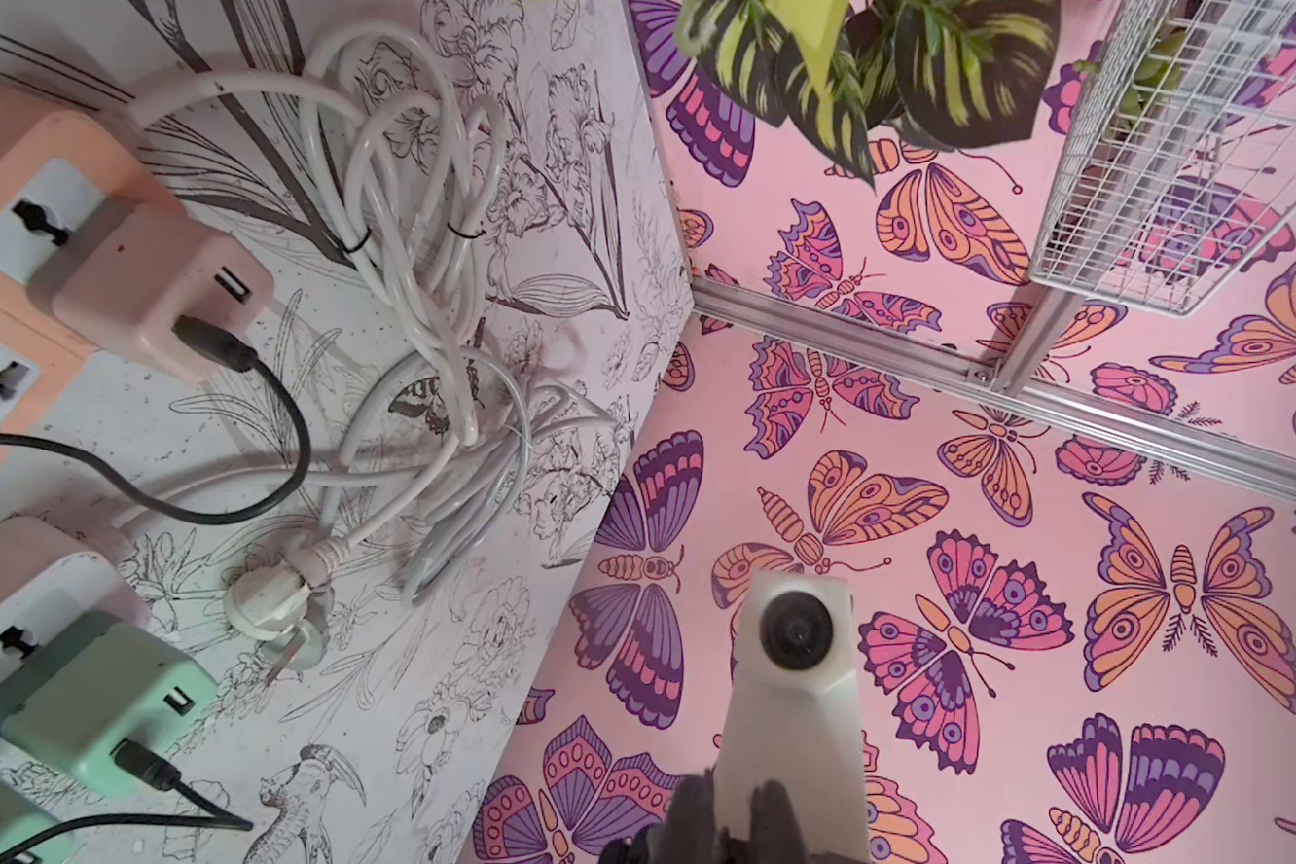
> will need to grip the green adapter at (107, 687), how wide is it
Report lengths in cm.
5.3cm
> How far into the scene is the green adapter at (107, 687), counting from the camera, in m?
0.214m
